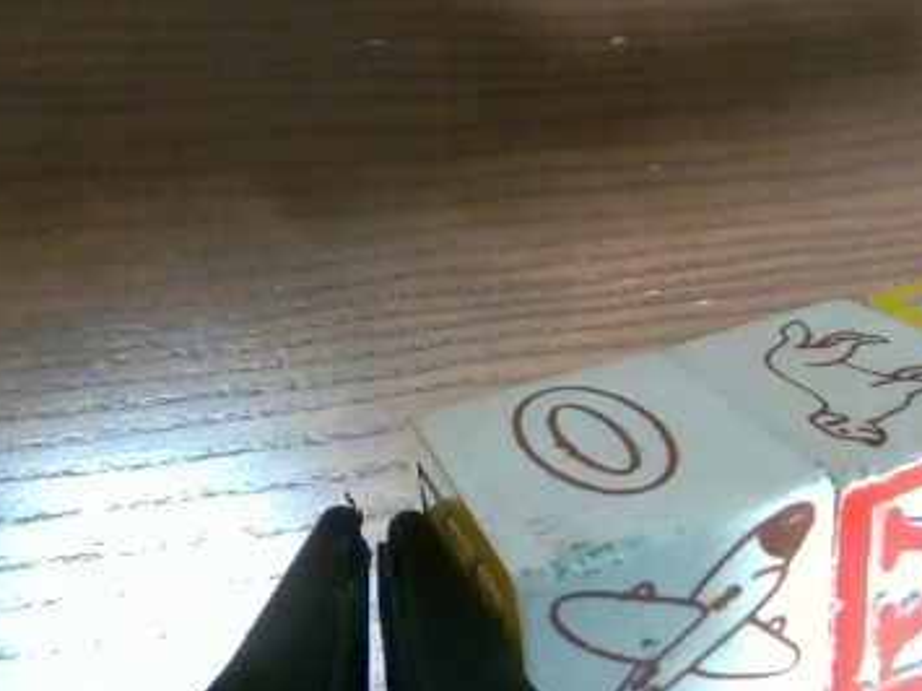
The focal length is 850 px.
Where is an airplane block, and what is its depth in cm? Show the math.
Location: (629, 513)
Edges: (448, 539), (832, 539)
Size in pixels = 832 - 448 = 384 px
Actual size ≈ 3.8 cm
Depth = focal length · actual size / size in pixels = 850 · 3.8 / 384 = 8.4 cm
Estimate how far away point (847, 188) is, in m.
0.189
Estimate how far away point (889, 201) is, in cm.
19.3
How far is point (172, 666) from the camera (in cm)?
15.3
